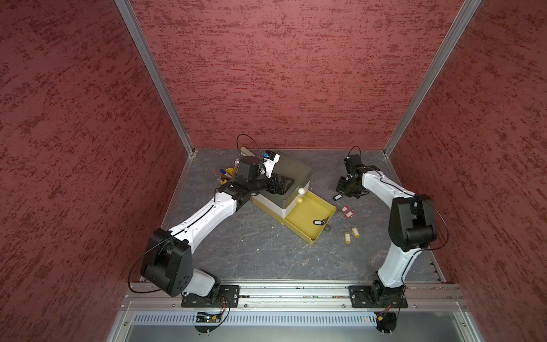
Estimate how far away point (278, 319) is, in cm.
71.5
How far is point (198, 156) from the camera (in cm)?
121.7
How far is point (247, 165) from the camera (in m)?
0.62
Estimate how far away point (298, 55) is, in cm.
84.5
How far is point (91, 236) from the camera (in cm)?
61.4
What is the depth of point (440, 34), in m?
0.80
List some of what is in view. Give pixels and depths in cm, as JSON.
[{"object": "white middle drawer", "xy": [268, 202], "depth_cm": 84.7}, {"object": "olive three-drawer desk organizer", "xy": [278, 206], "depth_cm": 82.8}, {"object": "aluminium front rail frame", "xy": [261, 303], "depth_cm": 74.4}, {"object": "beige eraser", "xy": [244, 151], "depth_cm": 118.4}]
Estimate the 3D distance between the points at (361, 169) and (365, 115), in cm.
49.4
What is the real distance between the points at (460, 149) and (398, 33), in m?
0.50
